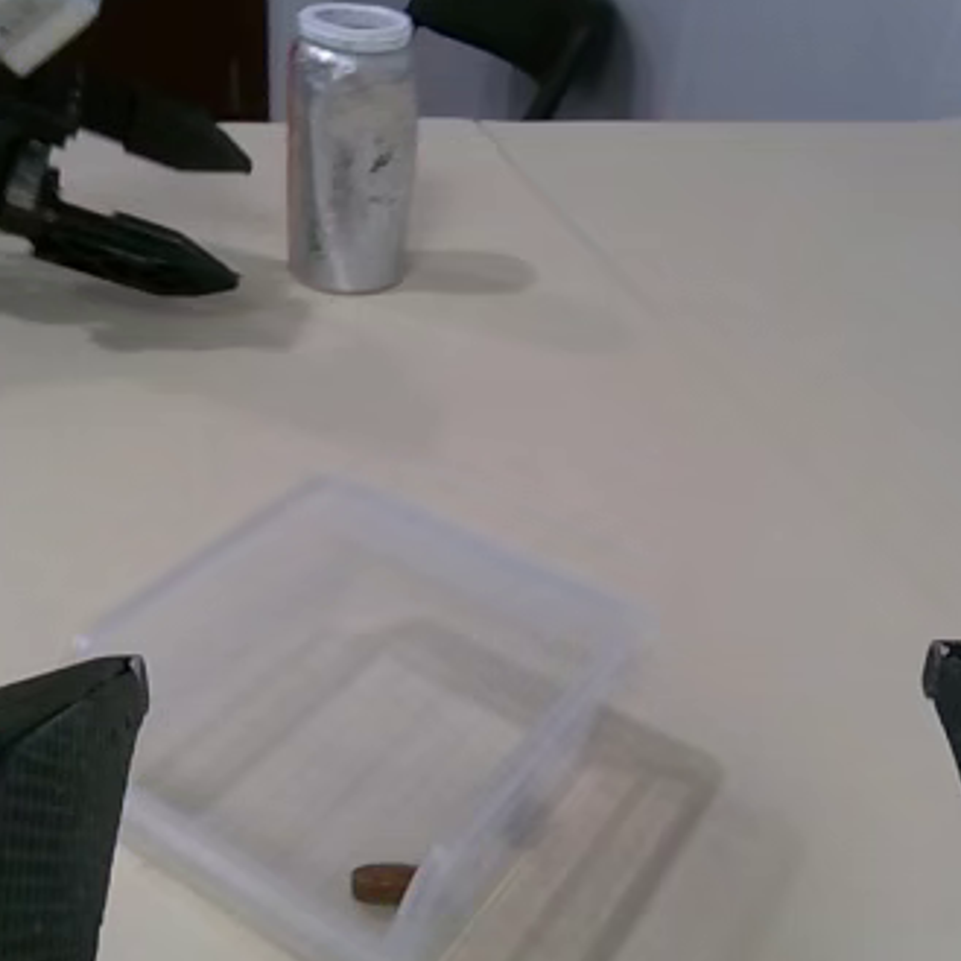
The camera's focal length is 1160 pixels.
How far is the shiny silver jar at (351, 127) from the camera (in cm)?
48.0
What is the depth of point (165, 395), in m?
0.436
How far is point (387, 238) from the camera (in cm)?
52.3
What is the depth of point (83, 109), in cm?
45.4
